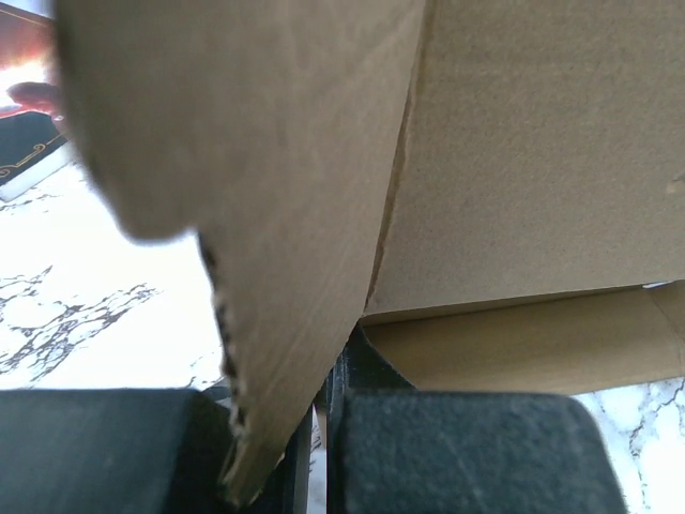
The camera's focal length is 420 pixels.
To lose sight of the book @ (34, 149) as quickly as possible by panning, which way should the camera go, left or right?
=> right
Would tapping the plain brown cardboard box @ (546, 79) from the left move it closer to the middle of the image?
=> no
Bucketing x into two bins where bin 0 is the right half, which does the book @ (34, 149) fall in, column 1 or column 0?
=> column 1
